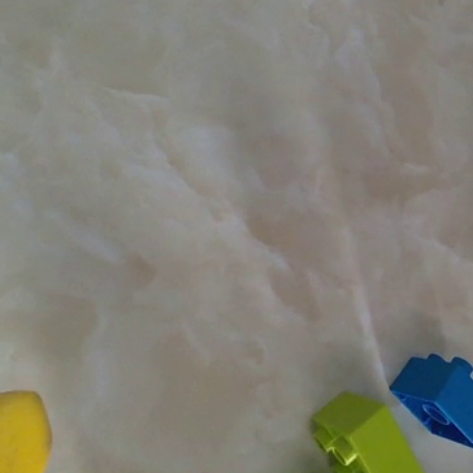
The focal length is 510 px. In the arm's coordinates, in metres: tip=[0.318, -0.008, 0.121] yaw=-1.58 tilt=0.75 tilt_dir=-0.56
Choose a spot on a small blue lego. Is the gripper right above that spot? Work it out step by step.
Small blue lego: at (445, 400)
Where the gripper would land: (173, 368)
Offset right in the image ≈ 0.100 m
Offset up in the image ≈ -0.013 m
Image right, in the arm's axes = (cos(yaw), sin(yaw)) = (cos(-1.58), sin(-1.58)) = (-0.009, -1.000)
Image up, in the arm's axes = (-sin(yaw), cos(yaw)) = (1.000, -0.009)
Move = offset right × image right + offset up × image up = 0.100 × (-0.009, -1.000) + (-0.013) × (1.000, -0.009) = (-0.014, -0.100) m
New position = tip + move = (0.318, -0.008) + (-0.014, -0.100) = (0.304, -0.108) m
Length of the move = √((-0.014)² + (-0.100)²) = 0.101 m
Lined up (within 0.02 m)? 0.101 ≥ 0.02, so no
